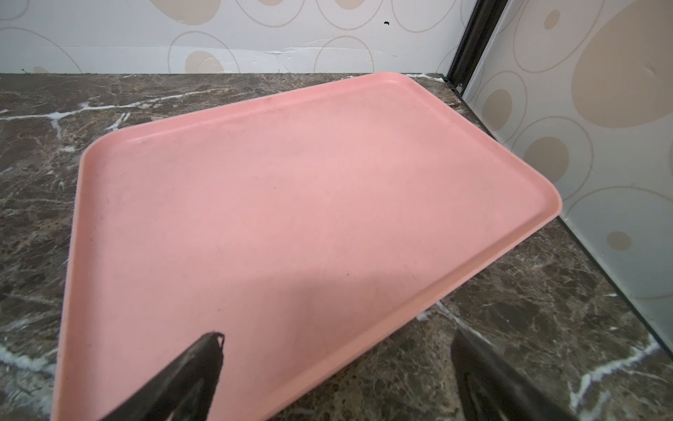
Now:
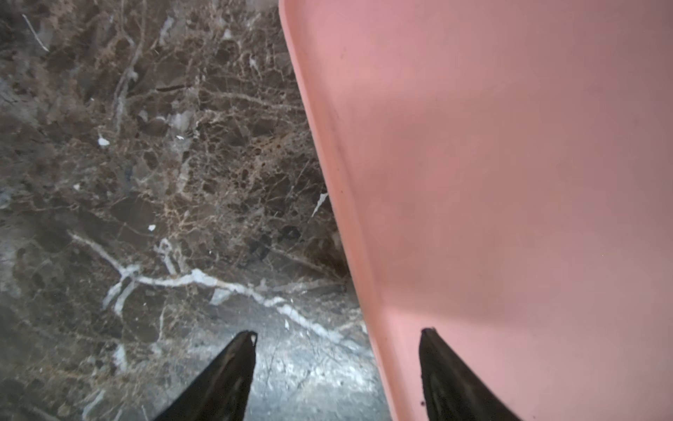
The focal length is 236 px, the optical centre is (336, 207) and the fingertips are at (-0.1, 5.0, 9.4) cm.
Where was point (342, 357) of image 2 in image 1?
[36, 385]
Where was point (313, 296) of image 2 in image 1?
[32, 329]
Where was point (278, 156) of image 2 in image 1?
[53, 229]
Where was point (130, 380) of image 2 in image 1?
out of view
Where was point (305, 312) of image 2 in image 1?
[15, 346]
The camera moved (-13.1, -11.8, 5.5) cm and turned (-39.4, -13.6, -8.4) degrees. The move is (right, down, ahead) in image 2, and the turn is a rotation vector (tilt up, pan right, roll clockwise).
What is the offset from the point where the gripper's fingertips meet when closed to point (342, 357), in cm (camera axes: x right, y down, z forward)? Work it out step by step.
Match in image 1: (36, 385)
Lens distortion: small
Without the rotation = (36, 385) rotated by (39.4, 13.6, 8.4) degrees = (173, 158)
Parallax in y = 158 − 357 = -199 px
Pixels from centre = 158 − 207 = -49 px
Depth = (focal length × move down − pixels from centre × move ahead) ÷ parallax = (236 × (-11.8) − (-49) × 5.5) ÷ (-199) = (-2784.8 − (-269.5)) ÷ (-199) = -2515.3 ÷ (-199) = 12.6 cm
Right of the camera ≈ 0.3 cm
Down from the camera ≈ 7.5 cm
From the fingertips = (right, down, depth) − fingertips = (0.3, 7.5, 12.6) − (-0.1, 5.0, 9.4) = (0.4, 2.5, 3.2) cm
Between the fingers? no
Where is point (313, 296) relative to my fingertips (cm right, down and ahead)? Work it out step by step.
Match in image 1: (32, 329)
Lens distortion: small
Without the rotation = (32, 329) rotated by (39.4, 13.6, 8.4) degrees = (153, 118)
Parallax in y = 118 − 296 = -178 px
Pixels from centre = 118 − 207 = -89 px
Depth = (focal length × move down − pixels from centre × move ahead) ÷ parallax = (236 × (-11.8) − (-89) × 5.5) ÷ (-178) = (-2784.8 − (-489.5)) ÷ (-178) = -2295.3 ÷ (-178) = 12.9 cm
Right of the camera ≈ -1.3 cm
Down from the camera ≈ 4.5 cm
From the fingertips = (right, down, depth) − fingertips = (-1.3, 4.5, 12.9) − (-0.1, 5.0, 9.4) = (-1.2, -0.5, 3.5) cm
Between the fingers? no
